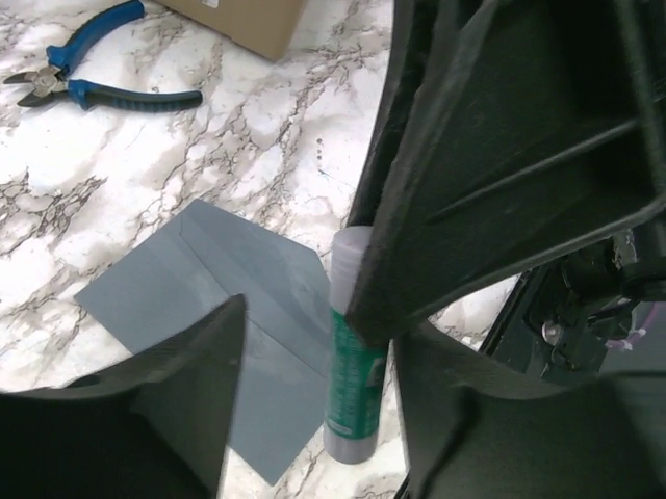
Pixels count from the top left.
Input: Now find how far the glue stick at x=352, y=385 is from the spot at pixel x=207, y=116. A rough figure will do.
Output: 0.35 m
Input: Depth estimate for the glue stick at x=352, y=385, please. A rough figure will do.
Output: 0.13 m
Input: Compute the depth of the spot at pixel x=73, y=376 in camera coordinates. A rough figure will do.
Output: 0.31 m
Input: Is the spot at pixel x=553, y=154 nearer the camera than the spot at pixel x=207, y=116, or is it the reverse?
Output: the spot at pixel x=553, y=154
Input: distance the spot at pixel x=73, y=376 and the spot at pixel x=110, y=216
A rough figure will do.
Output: 0.13 m
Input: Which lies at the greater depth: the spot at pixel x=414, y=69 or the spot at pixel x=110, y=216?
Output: the spot at pixel x=110, y=216
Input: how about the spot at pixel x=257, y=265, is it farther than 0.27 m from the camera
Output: yep
